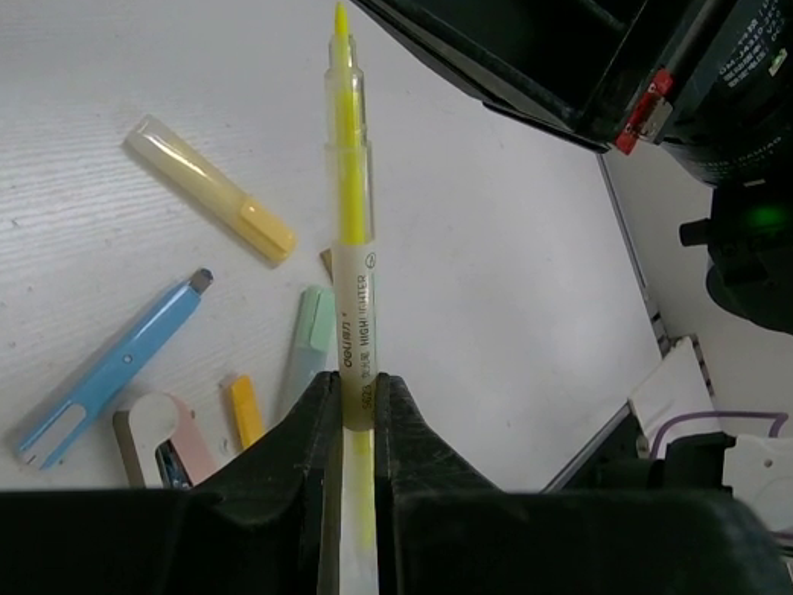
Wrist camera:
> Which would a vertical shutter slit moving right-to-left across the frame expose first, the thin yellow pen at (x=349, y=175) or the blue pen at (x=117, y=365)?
The thin yellow pen.
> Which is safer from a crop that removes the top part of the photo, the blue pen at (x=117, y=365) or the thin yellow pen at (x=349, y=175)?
The blue pen.
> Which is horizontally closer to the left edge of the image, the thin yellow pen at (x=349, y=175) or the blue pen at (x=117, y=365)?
The blue pen.
